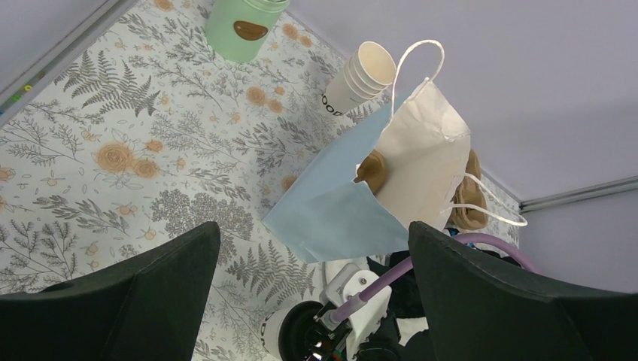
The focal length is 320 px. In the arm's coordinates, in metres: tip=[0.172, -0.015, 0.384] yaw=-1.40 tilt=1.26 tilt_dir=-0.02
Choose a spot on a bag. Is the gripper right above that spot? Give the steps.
Bag: pixel (333, 222)
Going straight down, the gripper lands at: (177, 272)
Error right in the picture ≈ 0.156 m
Error up in the picture ≈ 0.060 m
Picture right, in the arm's axes = (cos(yaw), sin(yaw)) = (cos(-1.40), sin(-1.40)) = (0.170, -0.985)
Picture up, in the arm's axes = (-sin(yaw), cos(yaw)) = (0.985, 0.170)
Move = error right × picture right + error up × picture up = 0.156 × (0.170, -0.985) + 0.060 × (0.985, 0.170) = (0.086, -0.143) m
Goal = tip + move = (0.172, -0.015) + (0.086, -0.143) = (0.258, -0.158) m
Length of the move = √(0.086² + (-0.143)²) = 0.167 m
Lined up (within 0.02 m)? 0.167 ≥ 0.02, so no
